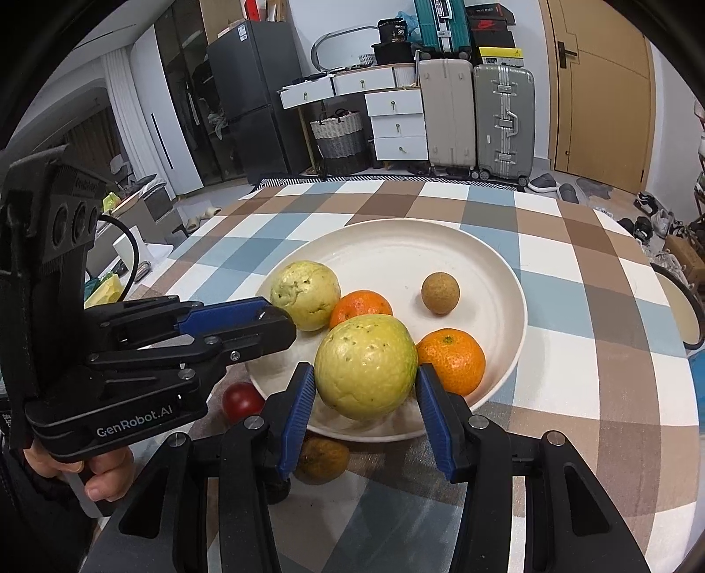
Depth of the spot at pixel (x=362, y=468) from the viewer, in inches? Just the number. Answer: 5.0
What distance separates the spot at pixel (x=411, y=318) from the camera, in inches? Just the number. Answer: 7.5
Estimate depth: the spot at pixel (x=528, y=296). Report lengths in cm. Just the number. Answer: 18.9
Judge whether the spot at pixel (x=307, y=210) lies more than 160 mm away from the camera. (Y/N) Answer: Y.
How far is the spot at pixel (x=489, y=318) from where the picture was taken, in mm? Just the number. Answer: 176
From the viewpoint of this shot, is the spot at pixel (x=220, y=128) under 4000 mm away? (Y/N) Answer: Y.
